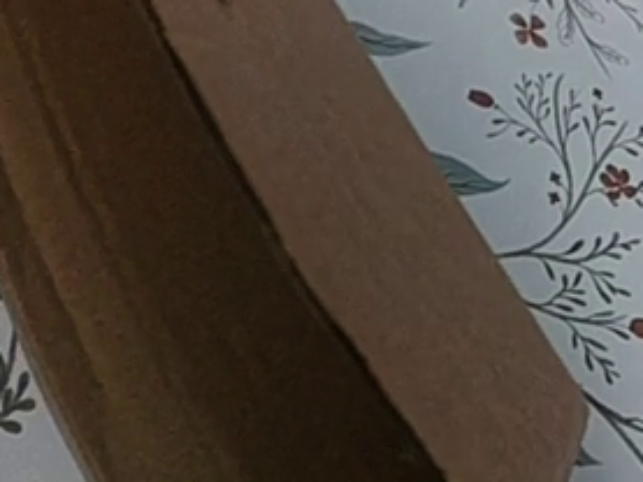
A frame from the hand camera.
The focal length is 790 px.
> Which is farther away in this picture, pixel [40, 443] or pixel [637, 251]?
A) pixel [637, 251] B) pixel [40, 443]
A
> How far is pixel [600, 47] to pixel [437, 52]?
A) 6.2 cm B) 3.0 cm
A
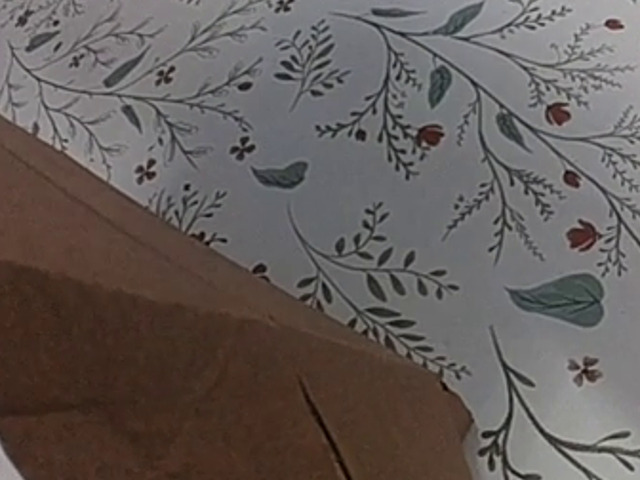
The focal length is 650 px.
> How far is pixel [471, 199] to pixel [147, 187]?
A) 15.8 cm B) 23.0 cm
A
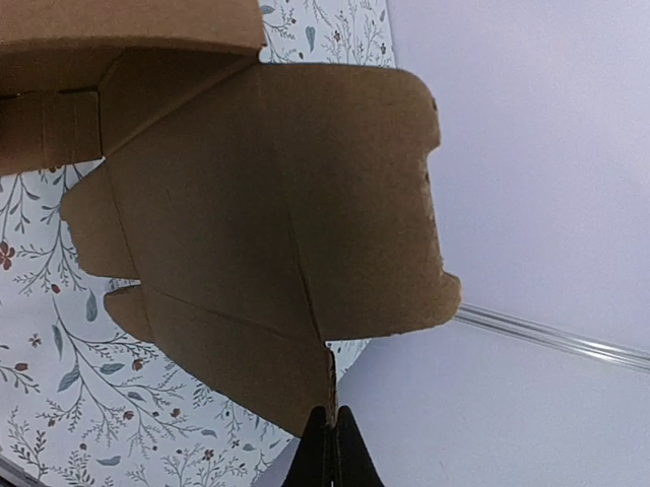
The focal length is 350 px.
> How far is pixel [389, 57] to pixel [98, 78]?
A) 47.5 cm B) 90.9 cm C) 174.1 cm D) 24.8 cm
A
